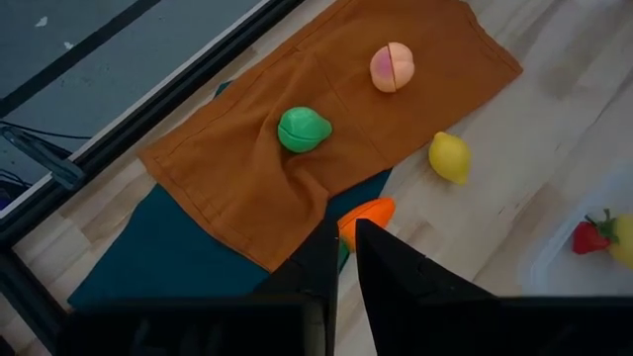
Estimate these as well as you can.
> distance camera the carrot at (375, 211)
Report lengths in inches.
Roughly 13.1 in from the viewpoint.
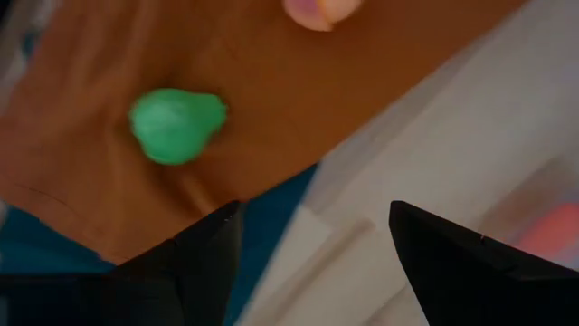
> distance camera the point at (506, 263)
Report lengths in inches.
Roughly 2.4 in from the viewpoint.
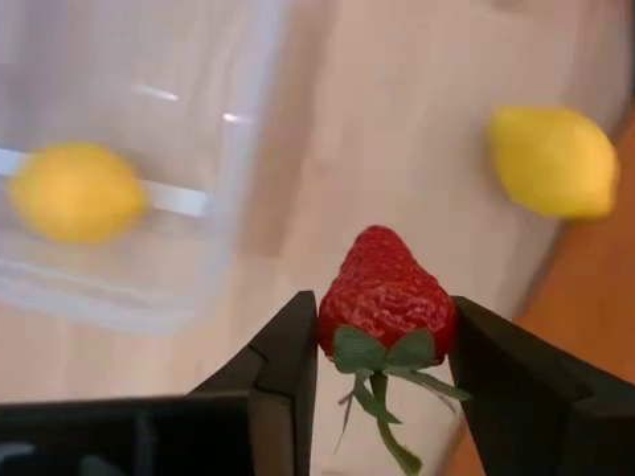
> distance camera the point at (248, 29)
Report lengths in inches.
Roughly 8.0 in from the viewpoint.
